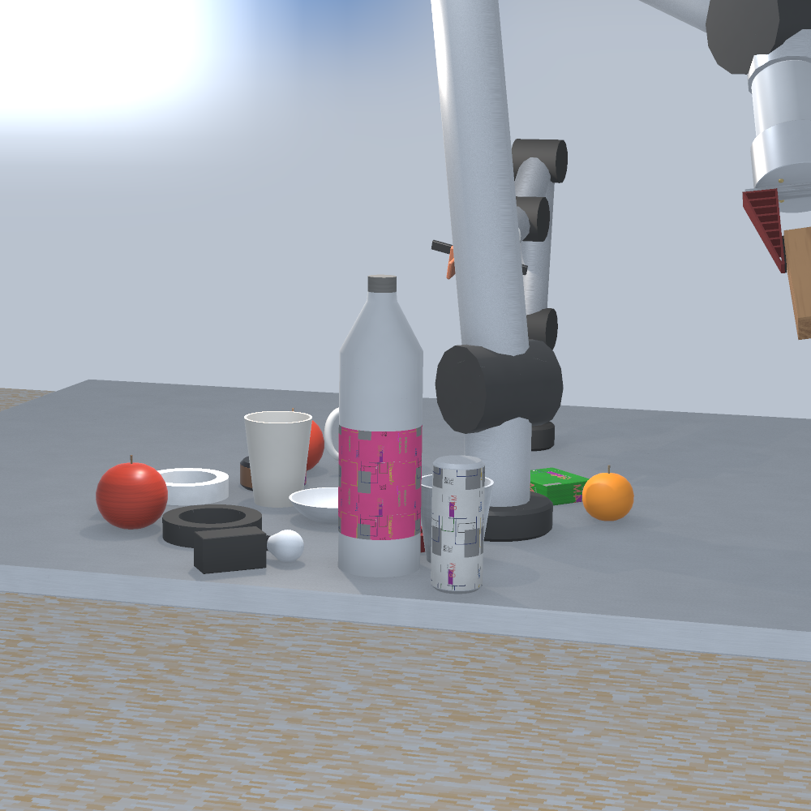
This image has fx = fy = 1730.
farther from camera: the surface at 774,808 or the box at 229,550? Answer in a sentence. -> The surface at 774,808 is farther.
what is distance between the surface at 774,808 and the bulb at 285,546
In feet, please. Tell me briefly. -> About 5 ft, straight-line.
Let me know the depth of the bottle at 380,439. In feet, please. Answer in a sentence. -> It's 6 ft away.
Given 11 ft, is the surface at 491,512 nearer the camera than that? Write 1 for yes and 0 for no. -> 1
How far away does the surface at 261,470 sit from the point where this was shot, in feet? Tell me briefly. -> Approximately 7 ft.
From where this photo was taken, how far away is the bulb at 285,546, in feet? Tell me briefly. -> 6 ft from the camera.
Which one is more distant from the lens: the surface at 524,278 or the surface at 390,466? Answer in a sentence. -> The more distant is the surface at 524,278.
